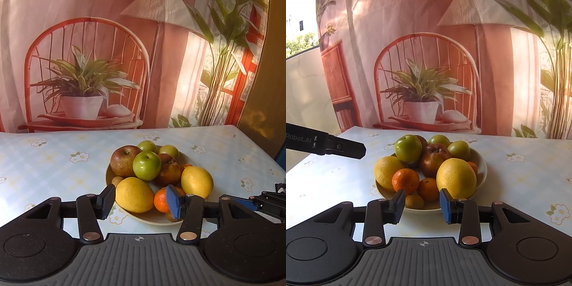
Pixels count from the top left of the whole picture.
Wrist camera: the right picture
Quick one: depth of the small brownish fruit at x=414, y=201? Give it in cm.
21.6 cm.

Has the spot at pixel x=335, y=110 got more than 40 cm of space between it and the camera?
Yes.

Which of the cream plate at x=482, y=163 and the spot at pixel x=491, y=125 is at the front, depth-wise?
The cream plate at x=482, y=163.

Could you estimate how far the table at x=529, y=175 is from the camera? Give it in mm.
260 mm.

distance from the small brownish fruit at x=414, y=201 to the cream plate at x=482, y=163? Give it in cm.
13.4 cm.

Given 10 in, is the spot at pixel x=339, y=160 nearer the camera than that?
No.

